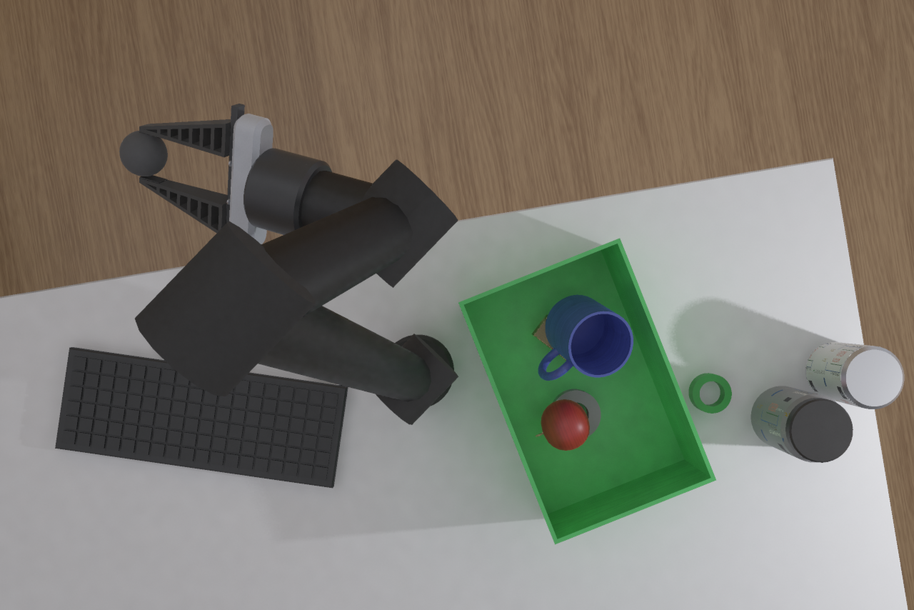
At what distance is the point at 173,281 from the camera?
0.492 meters

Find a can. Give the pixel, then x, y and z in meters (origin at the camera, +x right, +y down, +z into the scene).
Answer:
[855, 374], at (0.463, 0.081, 1.004)

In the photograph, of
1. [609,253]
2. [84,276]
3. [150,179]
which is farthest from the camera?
[84,276]

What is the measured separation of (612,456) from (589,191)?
100.8 cm

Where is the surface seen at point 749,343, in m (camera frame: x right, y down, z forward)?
(0.377, 0.050, 1.114)

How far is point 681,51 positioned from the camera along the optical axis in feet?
6.566

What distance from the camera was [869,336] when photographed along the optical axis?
200.3 cm

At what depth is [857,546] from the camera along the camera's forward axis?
1.114m

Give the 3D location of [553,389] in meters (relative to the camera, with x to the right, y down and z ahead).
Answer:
(0.124, 0.109, 1.111)

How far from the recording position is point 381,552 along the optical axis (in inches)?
43.88

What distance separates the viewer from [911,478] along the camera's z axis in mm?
2003

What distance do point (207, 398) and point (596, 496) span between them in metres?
0.510

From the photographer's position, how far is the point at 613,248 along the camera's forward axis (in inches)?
40.46

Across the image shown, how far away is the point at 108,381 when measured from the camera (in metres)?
1.097

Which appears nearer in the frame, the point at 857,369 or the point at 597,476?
the point at 857,369

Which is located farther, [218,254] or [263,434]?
[263,434]

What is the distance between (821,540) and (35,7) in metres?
1.965

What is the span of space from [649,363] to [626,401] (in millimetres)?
59
